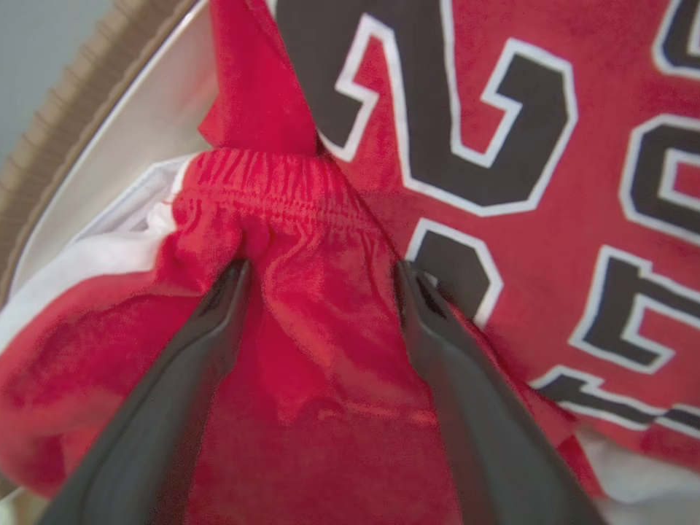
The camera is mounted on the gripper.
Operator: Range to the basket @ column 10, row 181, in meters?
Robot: approximately 0.074m
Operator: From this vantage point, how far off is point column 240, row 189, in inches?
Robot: approximately 3.6in
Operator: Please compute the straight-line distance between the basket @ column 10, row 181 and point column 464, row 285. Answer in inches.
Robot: approximately 4.7in
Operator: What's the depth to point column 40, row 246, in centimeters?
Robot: approximately 9.0cm
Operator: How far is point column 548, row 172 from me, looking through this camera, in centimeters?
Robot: approximately 9.0cm
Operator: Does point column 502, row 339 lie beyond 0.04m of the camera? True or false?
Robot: true
